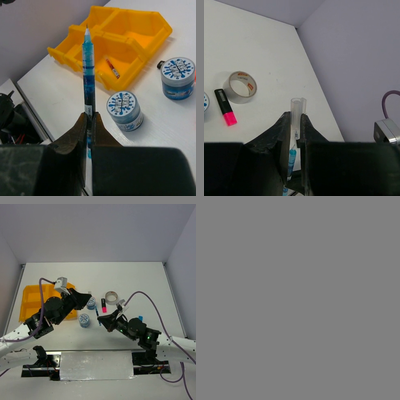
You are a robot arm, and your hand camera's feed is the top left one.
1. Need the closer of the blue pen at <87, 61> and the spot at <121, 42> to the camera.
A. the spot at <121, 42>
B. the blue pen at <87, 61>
B.
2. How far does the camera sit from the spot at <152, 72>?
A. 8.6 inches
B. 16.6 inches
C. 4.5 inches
B.
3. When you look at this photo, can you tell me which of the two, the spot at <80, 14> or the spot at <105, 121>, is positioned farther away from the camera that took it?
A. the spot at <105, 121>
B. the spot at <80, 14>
B.
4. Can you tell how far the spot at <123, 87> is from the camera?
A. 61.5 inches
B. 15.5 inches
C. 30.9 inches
B.
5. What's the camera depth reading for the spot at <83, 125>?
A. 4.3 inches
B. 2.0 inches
A.
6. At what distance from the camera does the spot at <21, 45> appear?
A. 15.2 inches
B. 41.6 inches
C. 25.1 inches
C.
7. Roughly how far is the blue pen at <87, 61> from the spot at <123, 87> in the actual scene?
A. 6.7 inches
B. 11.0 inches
B.
